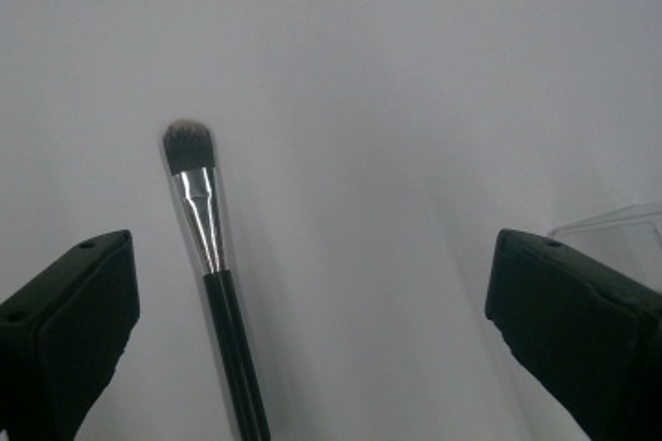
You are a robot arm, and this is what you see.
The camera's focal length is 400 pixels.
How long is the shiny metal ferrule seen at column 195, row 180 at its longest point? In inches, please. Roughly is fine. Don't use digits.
two inches
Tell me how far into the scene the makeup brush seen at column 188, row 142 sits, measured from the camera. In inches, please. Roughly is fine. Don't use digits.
seven inches
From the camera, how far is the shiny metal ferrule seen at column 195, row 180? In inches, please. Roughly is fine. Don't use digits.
seven inches
